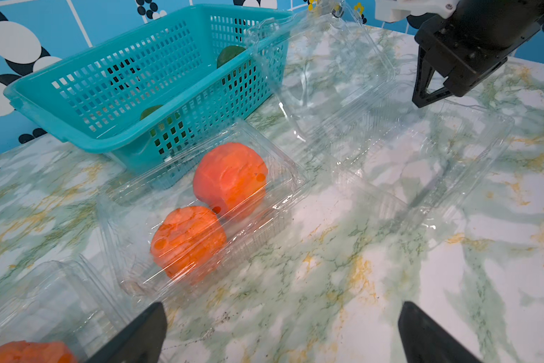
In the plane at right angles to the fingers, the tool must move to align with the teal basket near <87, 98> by 29.9 centimetres to the left and 2.5 centimetres up.
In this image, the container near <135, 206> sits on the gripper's left.
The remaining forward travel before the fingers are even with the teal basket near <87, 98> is 32.4 centimetres.
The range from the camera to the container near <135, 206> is 29.9 centimetres.
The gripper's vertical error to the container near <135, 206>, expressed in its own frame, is 7.6 centimetres down.
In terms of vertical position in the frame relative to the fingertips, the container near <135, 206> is further up.
